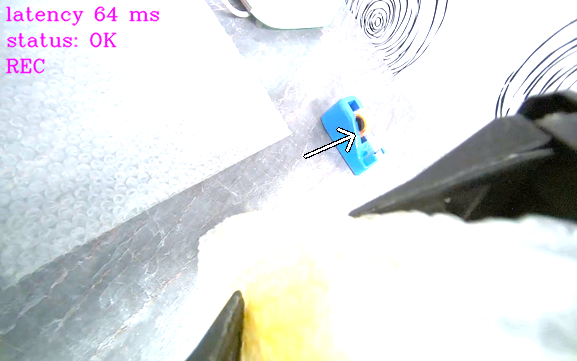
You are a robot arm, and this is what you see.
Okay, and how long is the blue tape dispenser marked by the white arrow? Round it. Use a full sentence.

Taking its longest dimension, the blue tape dispenser marked by the white arrow measures about 11 cm.

